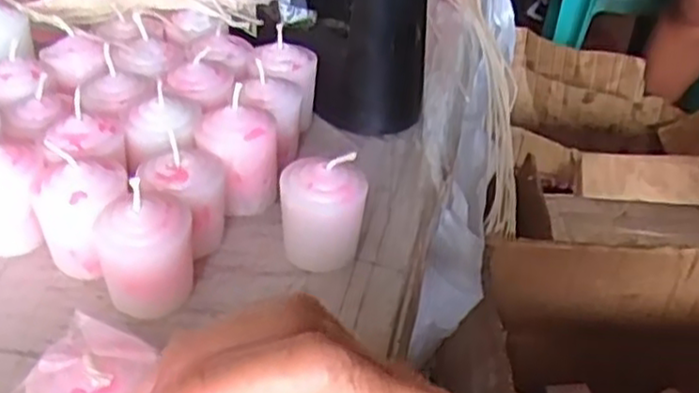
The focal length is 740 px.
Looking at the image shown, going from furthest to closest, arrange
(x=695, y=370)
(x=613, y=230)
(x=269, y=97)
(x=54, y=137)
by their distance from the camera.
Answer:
(x=613, y=230) > (x=695, y=370) > (x=269, y=97) > (x=54, y=137)

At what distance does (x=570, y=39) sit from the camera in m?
1.666

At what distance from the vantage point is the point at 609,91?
1.338m

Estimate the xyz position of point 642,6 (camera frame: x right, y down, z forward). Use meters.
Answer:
(0.570, -0.371, 1.445)

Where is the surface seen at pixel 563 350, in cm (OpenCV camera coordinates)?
(20.5, 14.8, 71.3)

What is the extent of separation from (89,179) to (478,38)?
1.194 ft

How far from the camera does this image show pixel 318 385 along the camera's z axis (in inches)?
6.85

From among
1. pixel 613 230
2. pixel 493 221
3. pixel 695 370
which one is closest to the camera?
pixel 493 221

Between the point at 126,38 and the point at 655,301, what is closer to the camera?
the point at 126,38

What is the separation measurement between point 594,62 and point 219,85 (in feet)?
3.407

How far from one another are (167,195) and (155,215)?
0.016 metres

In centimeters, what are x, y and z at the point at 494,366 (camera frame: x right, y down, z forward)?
(10.8, 12.6, 55.0)

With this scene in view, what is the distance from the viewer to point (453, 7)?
582mm

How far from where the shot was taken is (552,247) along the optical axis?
62.6 cm

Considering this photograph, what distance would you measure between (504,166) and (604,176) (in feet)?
1.999

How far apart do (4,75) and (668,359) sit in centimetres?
62.9

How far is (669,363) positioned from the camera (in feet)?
2.359

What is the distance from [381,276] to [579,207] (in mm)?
923

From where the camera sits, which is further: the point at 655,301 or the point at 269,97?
the point at 655,301

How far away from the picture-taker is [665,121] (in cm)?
133.7

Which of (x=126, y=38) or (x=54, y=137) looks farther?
(x=126, y=38)

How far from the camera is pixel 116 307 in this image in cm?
30.6

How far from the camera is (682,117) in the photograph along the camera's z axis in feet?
4.254
